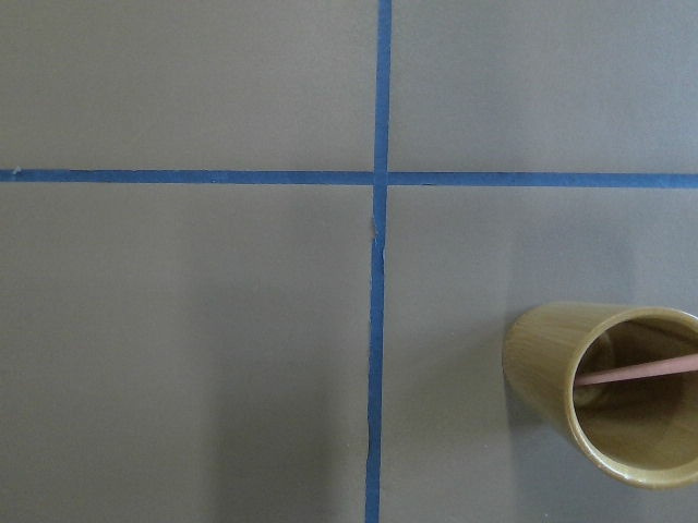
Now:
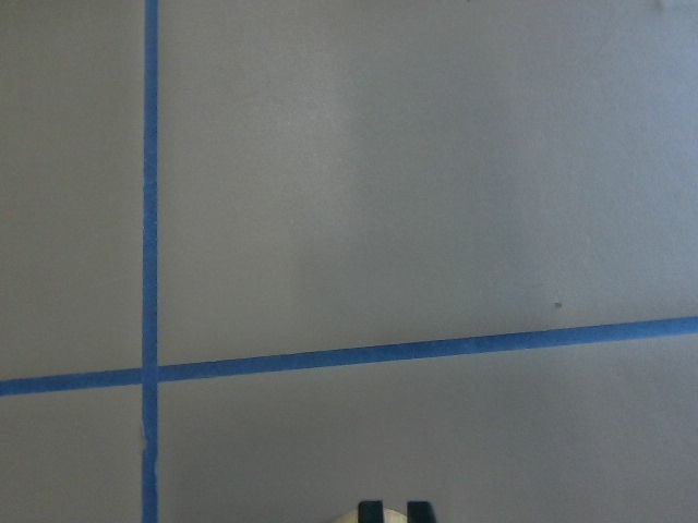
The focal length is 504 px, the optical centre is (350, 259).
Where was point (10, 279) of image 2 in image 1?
[256, 84]
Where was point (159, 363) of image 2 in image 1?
[389, 169]
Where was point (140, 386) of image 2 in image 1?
[371, 186]
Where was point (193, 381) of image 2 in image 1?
[418, 187]
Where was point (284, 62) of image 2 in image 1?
out of view
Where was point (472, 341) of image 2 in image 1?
[667, 177]
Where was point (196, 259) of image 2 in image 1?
[425, 82]
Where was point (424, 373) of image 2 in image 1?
[621, 199]
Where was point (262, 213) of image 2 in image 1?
[487, 45]
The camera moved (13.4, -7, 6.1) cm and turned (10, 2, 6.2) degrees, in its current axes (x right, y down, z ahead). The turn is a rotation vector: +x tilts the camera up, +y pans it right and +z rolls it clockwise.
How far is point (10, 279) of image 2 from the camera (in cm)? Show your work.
In image 1: (256, 84)
Lens distortion: small
Without the rotation = (256, 84) rotated by (-10, -2, -6.2) degrees = (229, 188)
Disparity in x = 229 - 10 = 219 px
Pixels from centre = 229 - 350 = -121 px
Depth = (focal length * move right - pixels from centre * move ahead) / disparity = (504 * 13.4 - (-121) * 6.1) / 219 = (6753.6 - (-738.1)) / 219 = 7491.7 / 219 = 34.2 cm
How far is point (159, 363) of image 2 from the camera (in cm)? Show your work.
In image 1: (389, 169)
Lens distortion: small
Without the rotation = (389, 169) rotated by (-10, -2, -6.2) degrees = (366, 255)
Disparity in x = 366 - 159 = 207 px
Pixels from centre = 366 - 350 = 16 px
Depth = (focal length * move right - pixels from centre * move ahead) / disparity = (504 * 13.4 - 16 * 6.1) / 207 = (6753.6 - 97.6) / 207 = 6656 / 207 = 32.2 cm
